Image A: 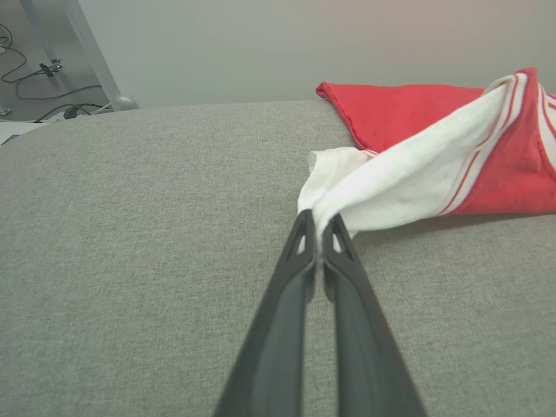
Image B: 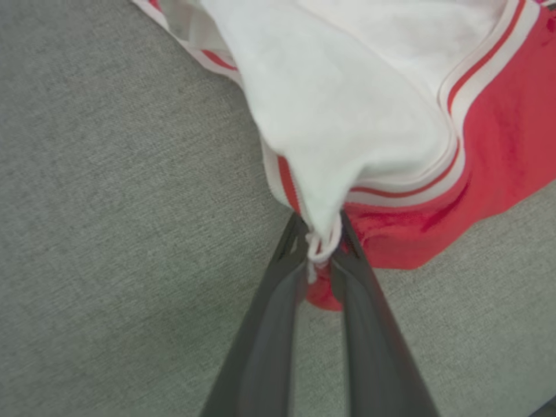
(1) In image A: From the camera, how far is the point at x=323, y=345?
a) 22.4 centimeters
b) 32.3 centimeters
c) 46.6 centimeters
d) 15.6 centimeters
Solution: d)
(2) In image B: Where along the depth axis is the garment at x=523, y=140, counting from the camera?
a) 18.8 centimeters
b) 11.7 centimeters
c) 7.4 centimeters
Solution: b)
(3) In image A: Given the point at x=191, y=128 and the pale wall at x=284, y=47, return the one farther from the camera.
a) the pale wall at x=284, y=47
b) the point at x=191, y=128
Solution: a)
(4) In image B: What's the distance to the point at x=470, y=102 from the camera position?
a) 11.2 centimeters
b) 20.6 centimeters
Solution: a)
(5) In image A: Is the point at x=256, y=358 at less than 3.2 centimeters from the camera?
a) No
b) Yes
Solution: a)
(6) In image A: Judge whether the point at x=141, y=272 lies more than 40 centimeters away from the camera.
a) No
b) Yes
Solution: a)
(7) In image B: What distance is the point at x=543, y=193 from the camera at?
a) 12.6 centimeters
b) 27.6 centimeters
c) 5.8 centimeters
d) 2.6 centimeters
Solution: a)
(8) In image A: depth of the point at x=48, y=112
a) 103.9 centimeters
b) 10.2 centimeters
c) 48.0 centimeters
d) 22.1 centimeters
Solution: a)
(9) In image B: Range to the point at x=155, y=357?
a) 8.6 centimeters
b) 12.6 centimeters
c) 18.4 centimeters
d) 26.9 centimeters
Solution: b)
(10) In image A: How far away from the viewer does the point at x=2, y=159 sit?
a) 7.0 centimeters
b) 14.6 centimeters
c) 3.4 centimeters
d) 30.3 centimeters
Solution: d)
